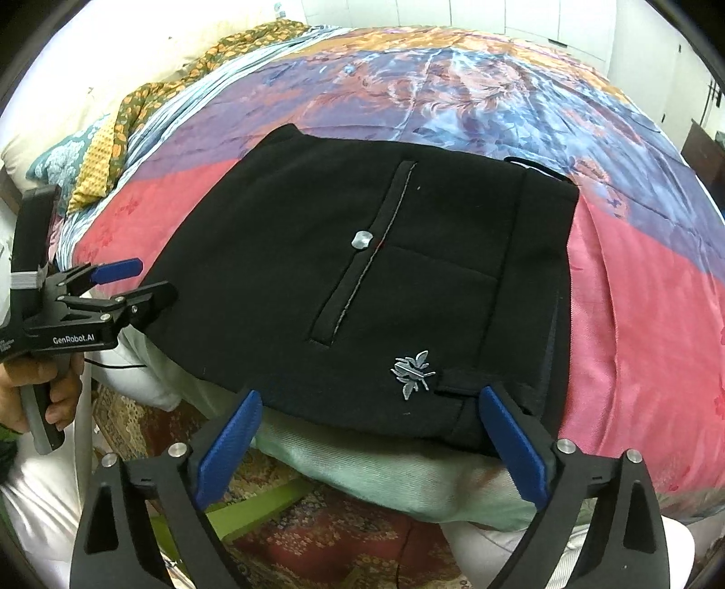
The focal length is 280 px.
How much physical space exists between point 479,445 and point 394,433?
3.6cm

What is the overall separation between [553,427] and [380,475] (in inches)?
3.76

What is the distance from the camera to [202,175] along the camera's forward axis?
1.062ft

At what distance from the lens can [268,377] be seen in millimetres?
118

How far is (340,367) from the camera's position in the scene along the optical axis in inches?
4.78

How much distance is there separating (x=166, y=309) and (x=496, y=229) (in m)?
0.216

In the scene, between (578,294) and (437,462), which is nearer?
(437,462)

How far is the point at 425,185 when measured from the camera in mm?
149

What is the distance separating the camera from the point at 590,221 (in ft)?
0.602

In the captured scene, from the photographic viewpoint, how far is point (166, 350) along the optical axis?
145 millimetres

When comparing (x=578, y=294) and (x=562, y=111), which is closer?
(x=578, y=294)

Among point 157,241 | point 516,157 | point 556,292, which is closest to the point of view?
point 556,292

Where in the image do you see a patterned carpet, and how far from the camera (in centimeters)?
[340,544], 44.8 centimeters

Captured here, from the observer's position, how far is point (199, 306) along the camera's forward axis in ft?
0.504

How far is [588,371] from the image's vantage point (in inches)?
4.94

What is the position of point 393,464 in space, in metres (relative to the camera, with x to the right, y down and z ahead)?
(0.014, 0.079, 0.129)

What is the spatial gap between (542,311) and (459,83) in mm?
463

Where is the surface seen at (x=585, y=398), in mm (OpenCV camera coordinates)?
(125, 50, 118)
